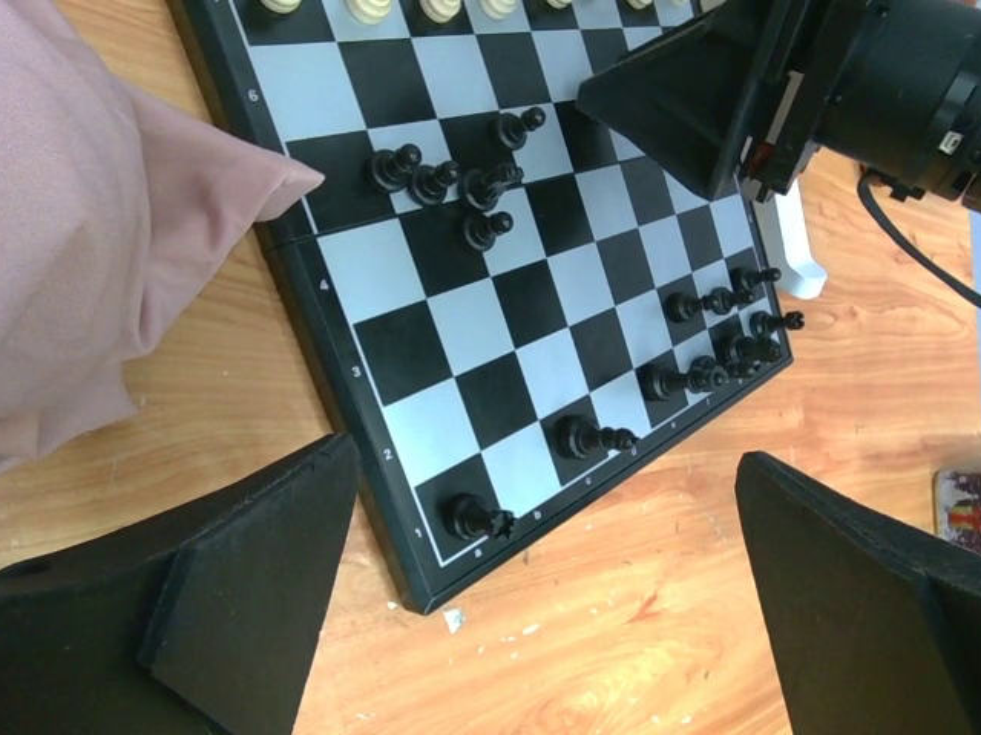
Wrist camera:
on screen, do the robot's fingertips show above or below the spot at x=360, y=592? The robot's fingertips appear above the spot at x=360, y=592 in the image.
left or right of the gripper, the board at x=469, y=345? Easy: left.
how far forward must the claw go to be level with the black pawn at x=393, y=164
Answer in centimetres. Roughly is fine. 12 centimetres in the pointing direction.
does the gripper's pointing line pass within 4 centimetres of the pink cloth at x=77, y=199 no
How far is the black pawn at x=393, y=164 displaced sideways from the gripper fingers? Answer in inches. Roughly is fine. Something like 2 inches to the left.
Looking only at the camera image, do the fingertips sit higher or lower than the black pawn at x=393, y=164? In the camera image, the fingertips appear lower than the black pawn at x=393, y=164.
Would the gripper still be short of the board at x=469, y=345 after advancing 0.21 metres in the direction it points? no
